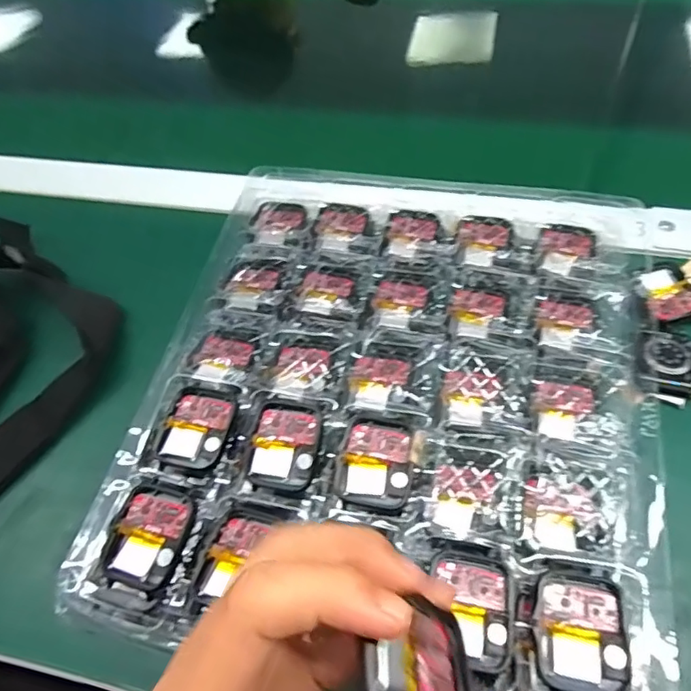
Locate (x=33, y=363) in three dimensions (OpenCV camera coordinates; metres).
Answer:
(-0.202, 0.011, 0.367)

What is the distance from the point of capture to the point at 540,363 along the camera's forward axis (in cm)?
29.5

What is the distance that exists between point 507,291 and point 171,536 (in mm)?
226

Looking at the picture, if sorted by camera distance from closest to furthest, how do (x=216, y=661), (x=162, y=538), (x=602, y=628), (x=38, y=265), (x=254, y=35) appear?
(x=216, y=661) < (x=602, y=628) < (x=162, y=538) < (x=38, y=265) < (x=254, y=35)

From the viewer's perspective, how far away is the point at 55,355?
0.37 meters

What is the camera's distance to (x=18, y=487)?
0.33m

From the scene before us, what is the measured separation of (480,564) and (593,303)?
162mm

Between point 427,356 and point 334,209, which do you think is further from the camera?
point 334,209

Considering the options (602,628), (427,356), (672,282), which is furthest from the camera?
(672,282)

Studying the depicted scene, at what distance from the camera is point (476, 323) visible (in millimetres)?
321

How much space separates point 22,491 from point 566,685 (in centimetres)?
29.6

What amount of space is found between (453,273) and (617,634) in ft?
0.66

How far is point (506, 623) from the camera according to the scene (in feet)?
0.77

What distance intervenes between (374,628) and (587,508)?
0.15 m

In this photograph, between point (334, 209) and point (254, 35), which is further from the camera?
point (254, 35)

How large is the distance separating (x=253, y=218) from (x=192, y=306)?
8.3 centimetres

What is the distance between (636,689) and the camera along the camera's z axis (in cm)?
21.7

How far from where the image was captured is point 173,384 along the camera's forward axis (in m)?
0.31

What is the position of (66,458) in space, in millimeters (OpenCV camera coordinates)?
(-165, 66, 338)

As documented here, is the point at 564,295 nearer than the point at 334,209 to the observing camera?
Yes

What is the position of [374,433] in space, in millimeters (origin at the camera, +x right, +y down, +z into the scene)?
(15, 44, 281)

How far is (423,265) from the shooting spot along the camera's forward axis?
0.34 m

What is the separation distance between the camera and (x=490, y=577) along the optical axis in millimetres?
243
